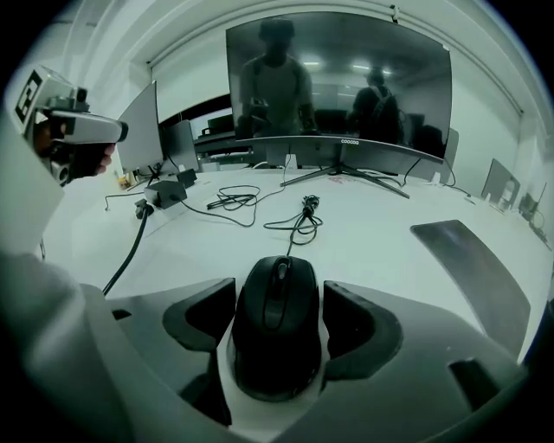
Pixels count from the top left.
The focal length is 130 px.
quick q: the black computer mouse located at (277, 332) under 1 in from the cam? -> no
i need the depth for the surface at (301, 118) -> 11.0 in
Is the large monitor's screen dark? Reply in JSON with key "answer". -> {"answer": "yes"}
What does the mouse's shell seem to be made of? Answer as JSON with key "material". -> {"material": "plastic"}
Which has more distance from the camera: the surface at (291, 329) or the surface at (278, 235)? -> the surface at (278, 235)
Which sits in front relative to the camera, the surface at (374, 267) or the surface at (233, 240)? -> the surface at (374, 267)
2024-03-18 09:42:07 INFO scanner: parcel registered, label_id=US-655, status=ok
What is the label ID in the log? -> US-655
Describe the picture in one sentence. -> A gripper's jaws are on either side of a black computer mouse on a white desk, with cables and a large curved monitor behind it.
